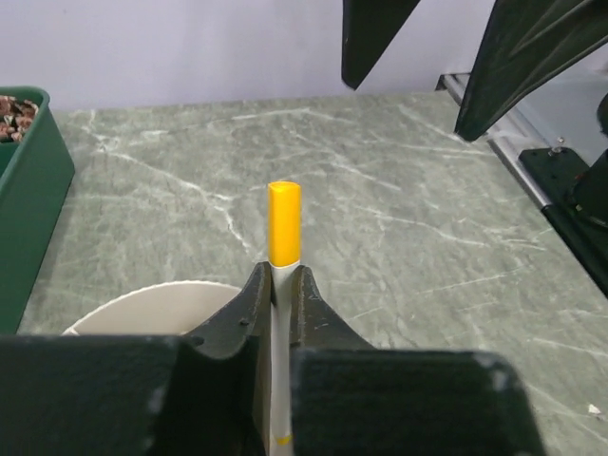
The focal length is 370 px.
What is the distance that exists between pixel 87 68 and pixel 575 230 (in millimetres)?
582

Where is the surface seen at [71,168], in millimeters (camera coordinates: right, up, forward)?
(-241, 65, 385)

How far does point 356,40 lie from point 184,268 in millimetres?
225

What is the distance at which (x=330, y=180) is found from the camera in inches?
15.83

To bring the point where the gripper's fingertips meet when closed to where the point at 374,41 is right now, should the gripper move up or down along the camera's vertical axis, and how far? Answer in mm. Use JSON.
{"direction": "up", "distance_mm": 130}

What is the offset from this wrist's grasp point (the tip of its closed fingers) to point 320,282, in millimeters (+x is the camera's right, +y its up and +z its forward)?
(21, -27, 171)

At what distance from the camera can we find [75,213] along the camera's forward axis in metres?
0.359

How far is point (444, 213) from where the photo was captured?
0.378 meters

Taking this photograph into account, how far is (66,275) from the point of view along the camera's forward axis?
315 millimetres

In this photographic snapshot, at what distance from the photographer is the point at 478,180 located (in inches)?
16.27

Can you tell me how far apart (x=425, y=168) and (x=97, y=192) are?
354 mm

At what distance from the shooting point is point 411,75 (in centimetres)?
55.0

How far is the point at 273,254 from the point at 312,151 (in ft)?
1.034

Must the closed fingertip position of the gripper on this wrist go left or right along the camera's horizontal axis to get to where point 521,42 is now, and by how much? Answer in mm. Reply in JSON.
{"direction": "right", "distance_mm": 89}

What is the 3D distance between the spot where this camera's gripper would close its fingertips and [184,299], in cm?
8.9

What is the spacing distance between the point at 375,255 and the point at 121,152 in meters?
0.305

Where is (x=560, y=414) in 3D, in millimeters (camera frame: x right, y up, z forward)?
(182, -130, 259)

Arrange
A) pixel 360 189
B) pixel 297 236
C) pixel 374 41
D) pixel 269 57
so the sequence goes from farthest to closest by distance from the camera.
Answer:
pixel 269 57
pixel 360 189
pixel 374 41
pixel 297 236

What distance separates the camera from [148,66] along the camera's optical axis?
46.5 centimetres

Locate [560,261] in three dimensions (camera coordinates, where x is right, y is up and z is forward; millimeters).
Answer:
(242, -29, 345)

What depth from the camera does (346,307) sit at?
1.005ft

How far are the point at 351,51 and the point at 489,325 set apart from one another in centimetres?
23.6

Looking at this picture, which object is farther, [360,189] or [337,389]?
[360,189]

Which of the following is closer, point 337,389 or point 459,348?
point 337,389

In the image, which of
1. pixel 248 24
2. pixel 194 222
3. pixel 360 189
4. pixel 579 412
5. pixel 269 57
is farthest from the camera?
pixel 269 57

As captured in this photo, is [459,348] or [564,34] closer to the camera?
[564,34]

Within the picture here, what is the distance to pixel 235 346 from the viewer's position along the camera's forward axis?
0.071 m
